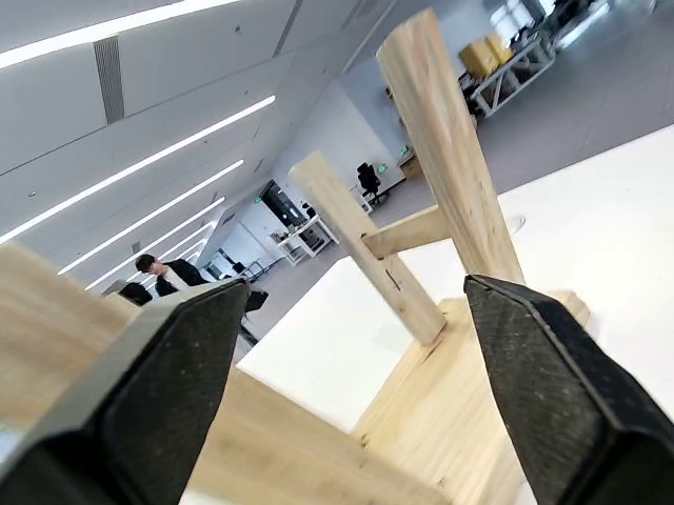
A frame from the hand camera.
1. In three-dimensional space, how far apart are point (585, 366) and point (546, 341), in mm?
I'd say 8 mm.
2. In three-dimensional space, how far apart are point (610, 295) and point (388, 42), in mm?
I'd say 237 mm.
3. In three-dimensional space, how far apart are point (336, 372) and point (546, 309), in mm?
I'd say 407 mm.
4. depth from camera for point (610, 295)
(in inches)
The camera is 9.5 in from point (610, 295).
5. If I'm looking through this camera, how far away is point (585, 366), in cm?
Approximately 5.5 cm.
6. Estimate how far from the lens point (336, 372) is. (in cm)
Roughly 44.4 cm from the viewpoint.
